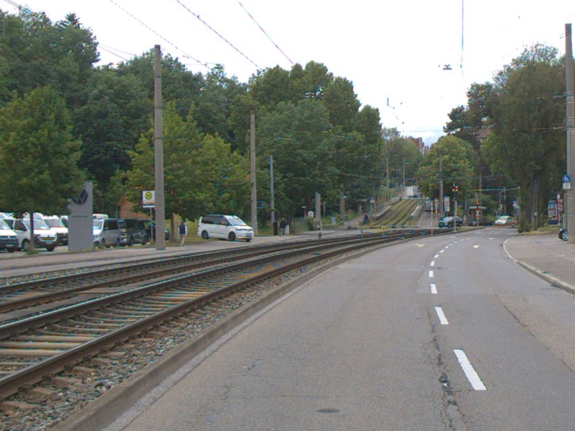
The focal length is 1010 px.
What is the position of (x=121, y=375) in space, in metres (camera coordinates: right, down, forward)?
(-1.55, 1.43, 9.64)

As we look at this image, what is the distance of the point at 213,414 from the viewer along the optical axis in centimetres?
810

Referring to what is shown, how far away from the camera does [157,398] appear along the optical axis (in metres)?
8.62

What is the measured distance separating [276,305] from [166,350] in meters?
6.47

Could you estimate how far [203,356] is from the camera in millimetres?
11155

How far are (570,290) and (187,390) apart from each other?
48.5 feet

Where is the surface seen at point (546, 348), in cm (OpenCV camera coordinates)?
(318, 156, 1220)

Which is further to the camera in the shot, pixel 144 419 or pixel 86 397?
pixel 86 397

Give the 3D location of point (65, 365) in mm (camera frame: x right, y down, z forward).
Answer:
(-2228, 1441, 10389)

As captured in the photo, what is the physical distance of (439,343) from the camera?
12.8m

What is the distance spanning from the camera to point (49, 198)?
174 ft

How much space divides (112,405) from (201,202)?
65682 mm

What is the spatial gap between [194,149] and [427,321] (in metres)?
60.0

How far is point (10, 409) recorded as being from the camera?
841cm

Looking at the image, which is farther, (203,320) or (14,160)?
(14,160)

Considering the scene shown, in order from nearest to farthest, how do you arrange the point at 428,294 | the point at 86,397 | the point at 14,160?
the point at 86,397
the point at 428,294
the point at 14,160

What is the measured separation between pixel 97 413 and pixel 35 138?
4473 centimetres

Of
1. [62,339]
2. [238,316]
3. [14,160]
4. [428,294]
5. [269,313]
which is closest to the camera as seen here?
[62,339]

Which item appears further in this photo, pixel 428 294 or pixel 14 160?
pixel 14 160

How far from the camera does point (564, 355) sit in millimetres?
11534

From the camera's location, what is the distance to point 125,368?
10.2 meters

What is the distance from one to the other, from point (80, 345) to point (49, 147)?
3914 centimetres

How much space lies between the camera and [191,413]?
319 inches
